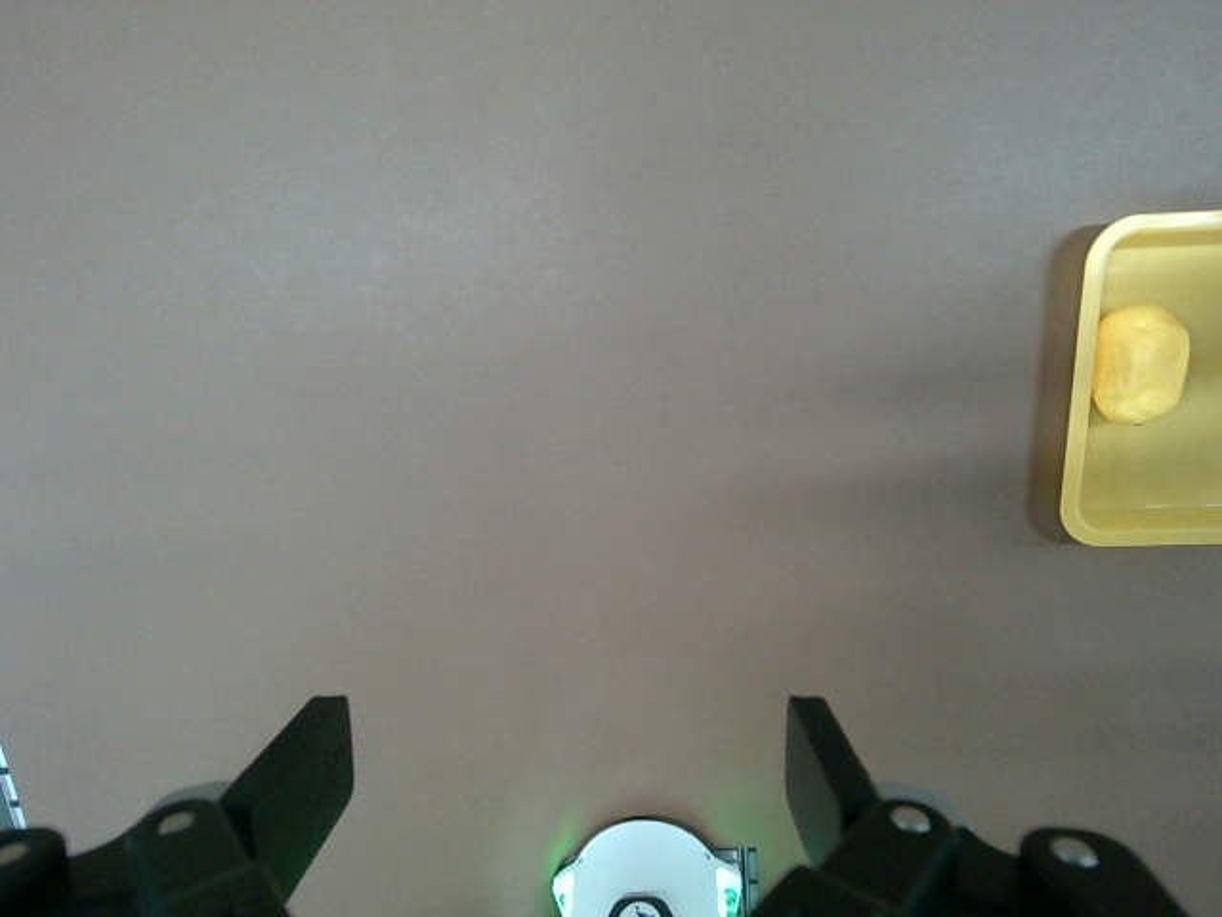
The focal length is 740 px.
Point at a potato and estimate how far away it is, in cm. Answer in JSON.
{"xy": [1144, 365], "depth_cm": 55.9}
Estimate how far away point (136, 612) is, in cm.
70.6
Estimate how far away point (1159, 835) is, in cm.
67.6
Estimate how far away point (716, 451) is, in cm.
63.1
